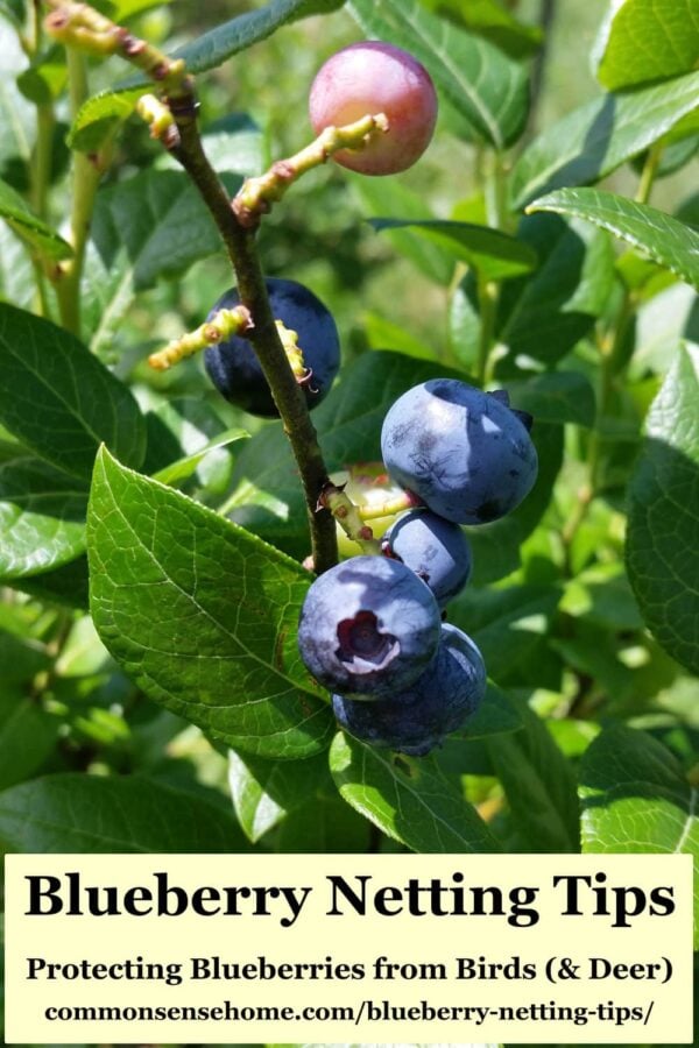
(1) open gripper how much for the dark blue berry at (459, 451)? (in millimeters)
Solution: around 15 millimeters
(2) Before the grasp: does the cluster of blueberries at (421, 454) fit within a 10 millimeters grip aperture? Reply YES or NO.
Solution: NO
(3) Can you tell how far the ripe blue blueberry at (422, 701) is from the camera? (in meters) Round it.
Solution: around 0.16 meters
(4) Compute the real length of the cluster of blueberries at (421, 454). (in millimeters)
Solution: around 65 millimeters
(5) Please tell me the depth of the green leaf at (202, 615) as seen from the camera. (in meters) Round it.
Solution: around 0.17 meters
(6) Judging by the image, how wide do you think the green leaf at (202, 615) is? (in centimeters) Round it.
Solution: around 2 centimeters
